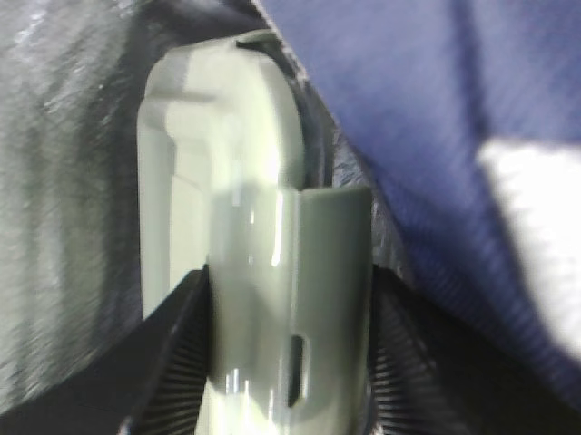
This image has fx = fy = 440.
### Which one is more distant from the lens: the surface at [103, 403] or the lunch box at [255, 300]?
lunch box at [255, 300]

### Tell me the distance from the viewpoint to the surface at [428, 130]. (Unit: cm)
8.1

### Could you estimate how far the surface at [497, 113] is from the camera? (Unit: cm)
7.4

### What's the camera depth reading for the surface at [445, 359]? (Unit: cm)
7.5

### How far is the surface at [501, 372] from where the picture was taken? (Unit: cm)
7.1

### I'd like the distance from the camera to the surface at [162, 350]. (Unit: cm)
8.1

